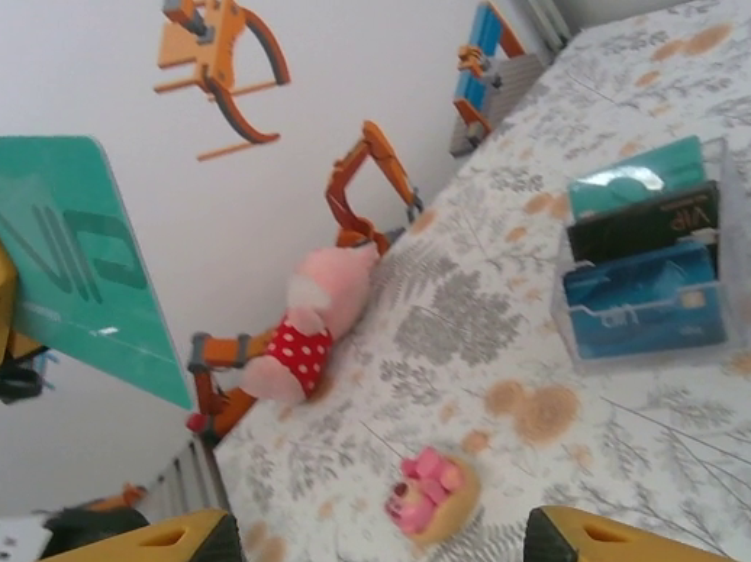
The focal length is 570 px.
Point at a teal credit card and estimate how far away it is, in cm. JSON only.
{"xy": [673, 167], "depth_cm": 34.7}
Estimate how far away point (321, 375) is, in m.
0.622
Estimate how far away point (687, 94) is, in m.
0.491
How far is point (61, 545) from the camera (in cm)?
39.9
